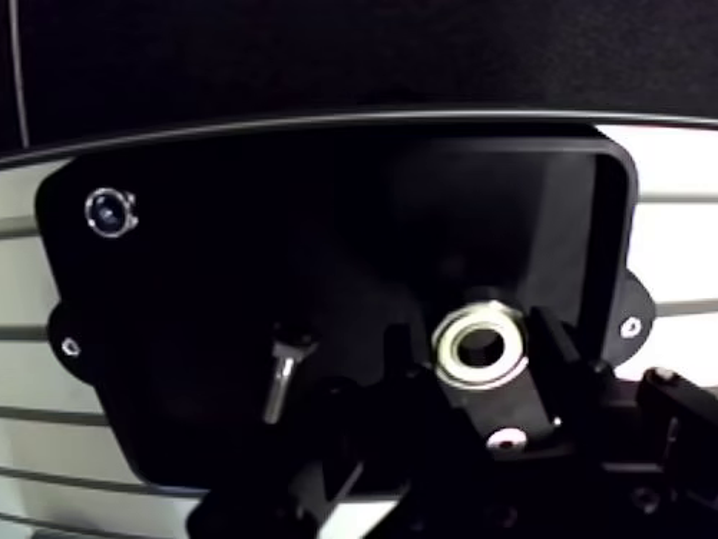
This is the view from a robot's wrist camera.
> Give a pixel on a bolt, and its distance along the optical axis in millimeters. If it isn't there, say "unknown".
[283, 376], 198 mm
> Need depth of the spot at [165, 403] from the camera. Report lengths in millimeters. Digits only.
213
